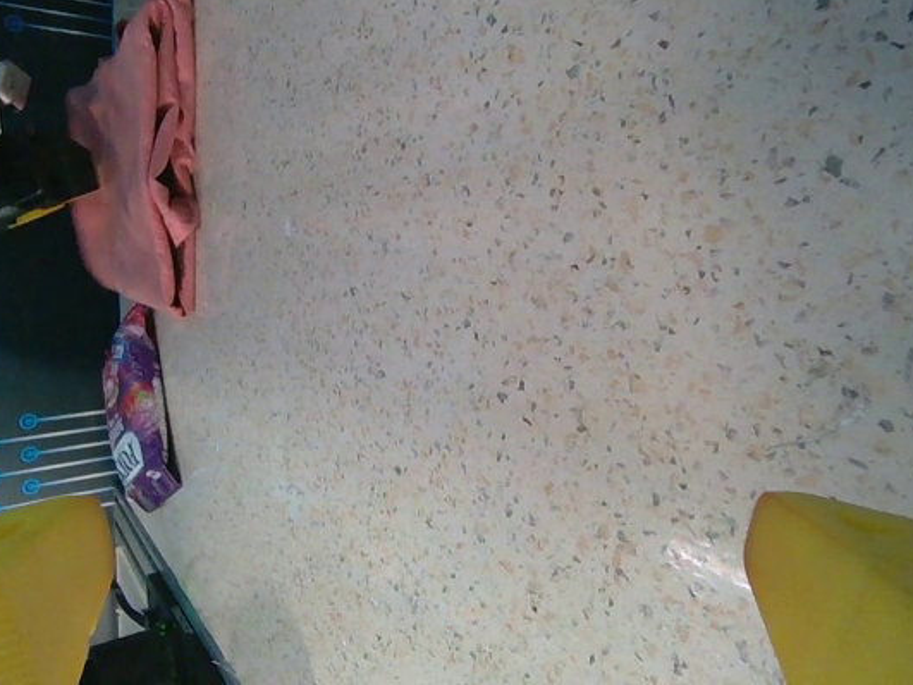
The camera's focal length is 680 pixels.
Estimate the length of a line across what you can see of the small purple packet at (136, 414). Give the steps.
Real size ≈ 16.8 cm
Opposite edges: (121, 323), (153, 510)
Apparent size = √((153 - 121)² + (510 - 323)²) = 190 px
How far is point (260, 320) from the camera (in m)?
0.37
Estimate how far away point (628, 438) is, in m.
0.16
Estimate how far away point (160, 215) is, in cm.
46.6
